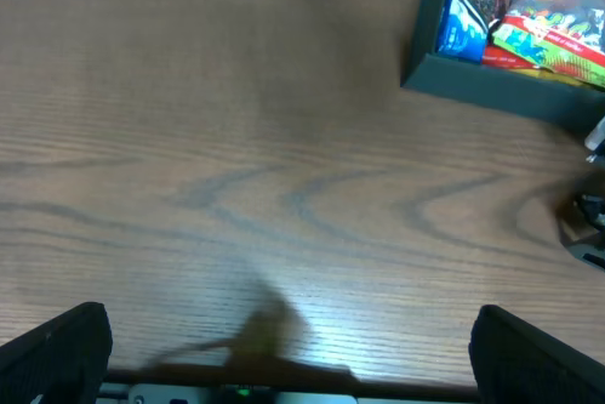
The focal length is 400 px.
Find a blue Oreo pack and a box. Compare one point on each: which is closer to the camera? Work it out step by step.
Blue Oreo pack: pixel (471, 7), depth ~ 31.1 cm
Box: pixel (572, 107), depth ~ 34.7 cm
Depths: 31.1 < 34.7
Answer: blue Oreo pack
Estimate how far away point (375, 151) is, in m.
0.388
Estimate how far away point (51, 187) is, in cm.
39.1
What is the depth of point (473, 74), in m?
0.328
